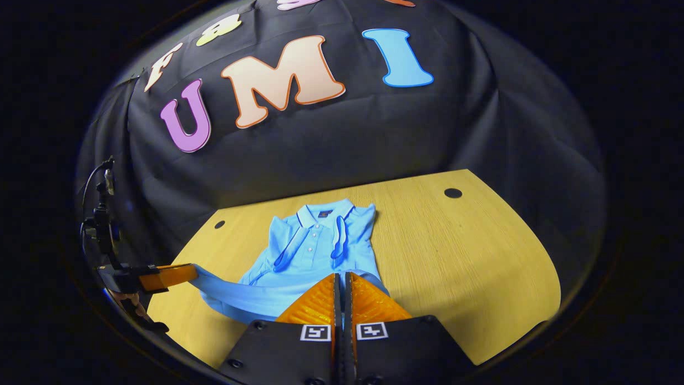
measured depth of the light blue polo shirt at 317,246:
0.39m
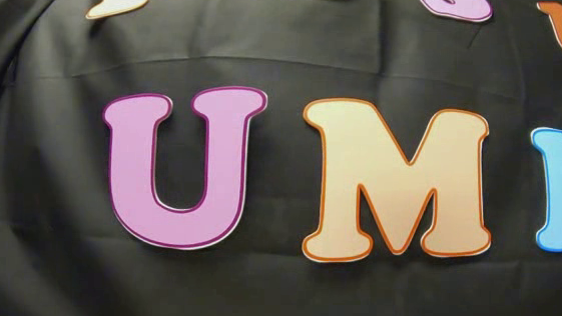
measured depth of the point at 383,86:
0.54m
